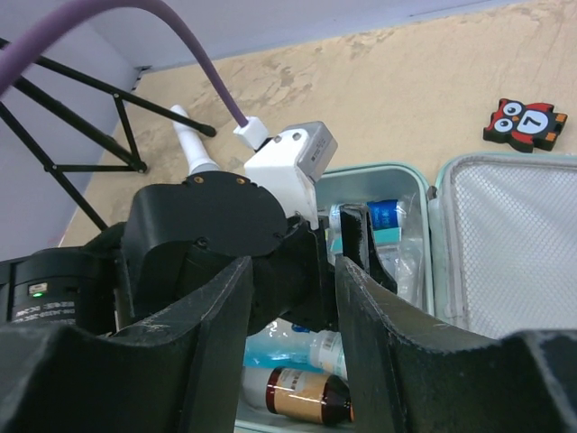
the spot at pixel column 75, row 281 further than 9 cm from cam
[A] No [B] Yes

B

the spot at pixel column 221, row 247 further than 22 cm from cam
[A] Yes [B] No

B

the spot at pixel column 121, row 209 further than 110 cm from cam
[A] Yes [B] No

B

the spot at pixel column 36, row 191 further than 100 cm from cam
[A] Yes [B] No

B

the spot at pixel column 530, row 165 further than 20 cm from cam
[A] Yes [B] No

A

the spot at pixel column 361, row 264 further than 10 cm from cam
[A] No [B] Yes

B

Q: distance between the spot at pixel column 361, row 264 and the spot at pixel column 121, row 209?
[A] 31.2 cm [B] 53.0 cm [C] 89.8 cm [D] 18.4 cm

B

